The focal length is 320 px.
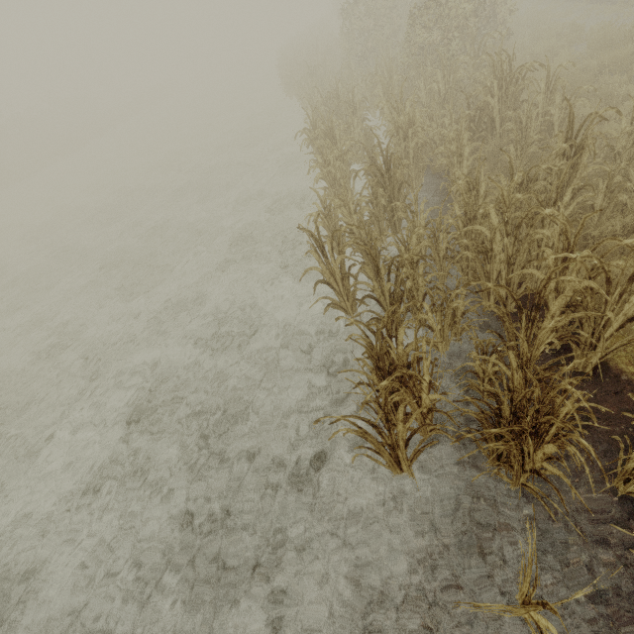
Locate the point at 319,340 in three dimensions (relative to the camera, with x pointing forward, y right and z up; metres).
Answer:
(5.41, 0.04, -0.40)

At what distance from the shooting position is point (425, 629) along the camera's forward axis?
2725 millimetres

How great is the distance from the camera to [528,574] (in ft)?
6.92

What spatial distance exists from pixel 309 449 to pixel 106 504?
3072 millimetres

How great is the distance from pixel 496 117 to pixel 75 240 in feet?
51.4

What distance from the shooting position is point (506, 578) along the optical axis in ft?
9.12

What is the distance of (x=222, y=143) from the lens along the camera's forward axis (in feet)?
59.2

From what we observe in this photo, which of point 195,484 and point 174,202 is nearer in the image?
point 195,484

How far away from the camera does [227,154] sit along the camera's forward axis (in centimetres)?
1598

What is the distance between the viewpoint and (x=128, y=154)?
1023 inches

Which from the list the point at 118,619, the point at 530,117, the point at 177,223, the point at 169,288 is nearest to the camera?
the point at 118,619

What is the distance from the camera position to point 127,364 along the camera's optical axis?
657 cm

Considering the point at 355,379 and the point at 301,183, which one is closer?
the point at 355,379

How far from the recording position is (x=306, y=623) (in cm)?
301

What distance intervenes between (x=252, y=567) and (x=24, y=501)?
13.8ft

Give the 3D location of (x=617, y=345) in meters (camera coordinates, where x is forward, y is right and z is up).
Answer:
(3.22, 3.05, -0.29)

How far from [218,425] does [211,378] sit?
978 millimetres

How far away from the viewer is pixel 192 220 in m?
11.0

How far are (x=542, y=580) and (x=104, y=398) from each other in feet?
22.6

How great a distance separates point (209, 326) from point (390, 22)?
16718mm

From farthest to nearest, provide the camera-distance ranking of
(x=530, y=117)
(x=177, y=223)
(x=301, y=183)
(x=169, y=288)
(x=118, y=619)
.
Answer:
(x=177, y=223) > (x=301, y=183) > (x=169, y=288) > (x=530, y=117) > (x=118, y=619)

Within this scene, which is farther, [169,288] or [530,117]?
[169,288]
